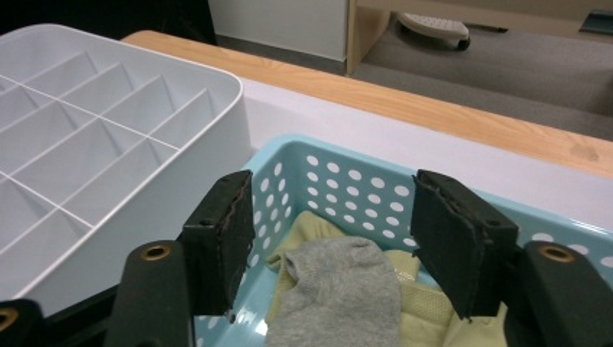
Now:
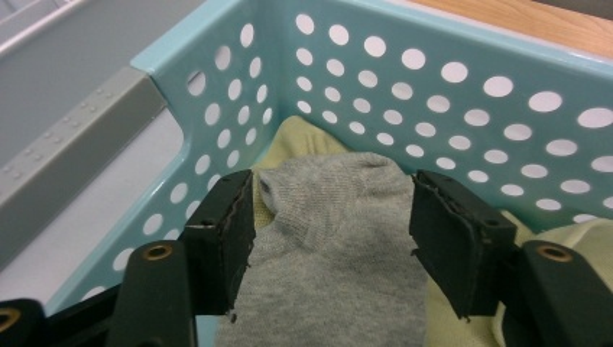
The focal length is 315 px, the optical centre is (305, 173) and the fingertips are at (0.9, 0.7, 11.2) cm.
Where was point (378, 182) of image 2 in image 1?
[363, 257]
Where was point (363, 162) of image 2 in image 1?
[353, 244]
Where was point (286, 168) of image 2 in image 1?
[303, 249]
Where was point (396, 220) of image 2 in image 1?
[375, 283]
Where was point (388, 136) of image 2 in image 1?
[369, 224]
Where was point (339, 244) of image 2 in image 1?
[339, 299]
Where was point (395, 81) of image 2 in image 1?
[369, 193]
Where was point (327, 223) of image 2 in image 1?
[331, 286]
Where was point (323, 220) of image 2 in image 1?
[328, 284]
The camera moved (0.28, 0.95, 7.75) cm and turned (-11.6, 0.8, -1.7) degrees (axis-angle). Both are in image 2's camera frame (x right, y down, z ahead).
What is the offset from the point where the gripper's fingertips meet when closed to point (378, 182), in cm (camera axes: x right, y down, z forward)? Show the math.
Match in image 1: (363, 257)
Lens distortion: small
Corrected for the turn = (363, 257) rotated by (11.6, -0.8, 1.7) degrees = (355, 193)
Shift in x = 355 - 378 = -23 px
Pixels from centre = 355 - 305 = 50 px
Depth = (focal length * move right - pixels from centre * move ahead) / shift = (315 * 0.28 - 50 * 7.75) / (-23) = (88.2 - 387.5) / (-23) = -299.3 / (-23) = 13.0 cm
Right of the camera = (x - centre x) * depth / focal length = (378 - 305) * 13.0 / 315 = 3.0 cm
Down from the camera = (y - centre y) * depth / focal length = (182 - 173) * 13.0 / 315 = 0.4 cm
From the fingertips = (right, down, depth) - fingertips = (3.0, 0.4, 13.0) - (0.9, 0.7, 11.2) = (2.1, -0.3, 1.8) cm
Between the fingers? no
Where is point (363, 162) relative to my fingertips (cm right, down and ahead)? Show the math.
Match in image 1: (353, 244)
Lens distortion: small
Corrected for the turn = (353, 244) rotated by (11.6, -0.8, 1.7) degrees = (346, 180)
Shift in y = 180 - 162 = 18 px
Pixels from centre = 180 - 173 = 7 px
Depth = (focal length * move down - pixels from centre * move ahead) / shift = (315 * 0.95 - 7 * 7.75) / 18 = (299.25 - 54.25) / 18 = 245 / 18 = 13.6 cm
Right of the camera = (x - centre x) * depth / focal length = (363 - 305) * 13.6 / 315 = 2.5 cm
Down from the camera = (y - centre y) * depth / focal length = (162 - 173) * 13.6 / 315 = -0.5 cm
From the fingertips = (right, down, depth) - fingertips = (2.5, -0.5, 13.6) - (0.9, 0.7, 11.2) = (1.6, -1.2, 2.4) cm
Between the fingers? no
